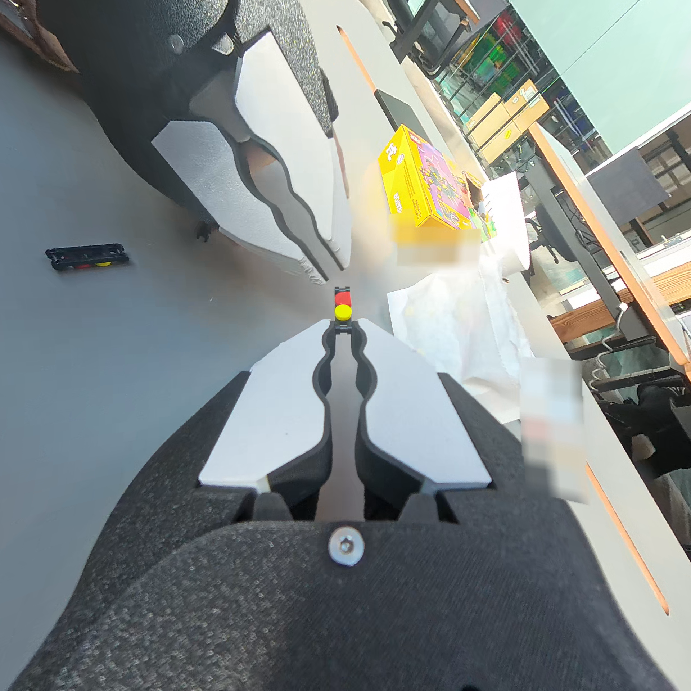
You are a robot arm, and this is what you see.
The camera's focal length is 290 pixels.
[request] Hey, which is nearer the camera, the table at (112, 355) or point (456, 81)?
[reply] the table at (112, 355)
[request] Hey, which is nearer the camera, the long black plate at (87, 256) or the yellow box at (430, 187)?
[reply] the long black plate
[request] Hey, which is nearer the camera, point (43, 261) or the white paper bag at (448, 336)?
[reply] point (43, 261)
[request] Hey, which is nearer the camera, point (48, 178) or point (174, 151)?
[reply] point (174, 151)
